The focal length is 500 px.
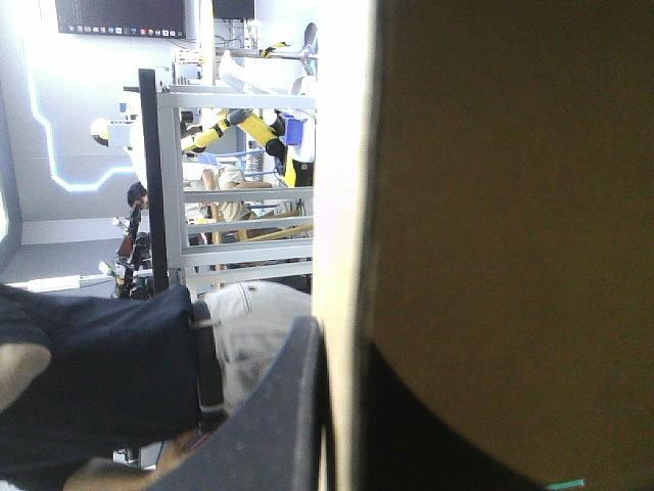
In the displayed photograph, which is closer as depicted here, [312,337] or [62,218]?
[312,337]

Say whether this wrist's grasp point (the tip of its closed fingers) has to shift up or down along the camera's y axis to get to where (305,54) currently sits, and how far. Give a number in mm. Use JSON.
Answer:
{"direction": "up", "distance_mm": 1147}

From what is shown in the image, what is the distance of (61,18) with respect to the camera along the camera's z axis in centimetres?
435.1

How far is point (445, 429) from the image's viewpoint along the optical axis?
0.072 meters

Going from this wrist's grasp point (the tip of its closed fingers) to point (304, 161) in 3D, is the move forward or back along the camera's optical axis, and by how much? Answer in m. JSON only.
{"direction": "forward", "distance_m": 2.123}

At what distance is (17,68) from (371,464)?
520.4 cm

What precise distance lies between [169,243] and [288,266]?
49.7 centimetres

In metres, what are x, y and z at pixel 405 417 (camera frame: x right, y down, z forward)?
(0.012, 0.029, 0.075)

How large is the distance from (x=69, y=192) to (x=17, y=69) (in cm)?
114.0

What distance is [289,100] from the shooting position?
1686 mm

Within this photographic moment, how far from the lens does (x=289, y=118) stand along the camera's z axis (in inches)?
89.07

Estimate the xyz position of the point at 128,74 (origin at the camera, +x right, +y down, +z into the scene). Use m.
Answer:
(-1.746, -1.314, 4.571)

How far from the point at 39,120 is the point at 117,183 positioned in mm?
832

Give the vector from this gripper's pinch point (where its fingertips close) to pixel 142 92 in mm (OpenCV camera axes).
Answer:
(-540, -414, 1400)

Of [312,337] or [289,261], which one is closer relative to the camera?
[312,337]

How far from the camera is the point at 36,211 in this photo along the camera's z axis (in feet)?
15.654

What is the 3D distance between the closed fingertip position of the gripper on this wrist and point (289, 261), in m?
1.970

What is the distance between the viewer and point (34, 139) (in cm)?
456.2

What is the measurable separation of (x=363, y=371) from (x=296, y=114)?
222.3cm

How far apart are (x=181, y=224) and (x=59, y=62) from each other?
3558 millimetres

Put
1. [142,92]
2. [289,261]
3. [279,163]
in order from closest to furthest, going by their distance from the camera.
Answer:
[142,92]
[289,261]
[279,163]

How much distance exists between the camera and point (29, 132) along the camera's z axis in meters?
4.536

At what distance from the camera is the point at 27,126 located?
451.7 centimetres

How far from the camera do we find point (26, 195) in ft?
15.434

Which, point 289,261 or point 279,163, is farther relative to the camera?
point 279,163

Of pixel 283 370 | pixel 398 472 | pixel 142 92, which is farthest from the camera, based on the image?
pixel 142 92

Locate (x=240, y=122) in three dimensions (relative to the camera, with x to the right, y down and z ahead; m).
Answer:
(-0.556, -0.664, 3.417)
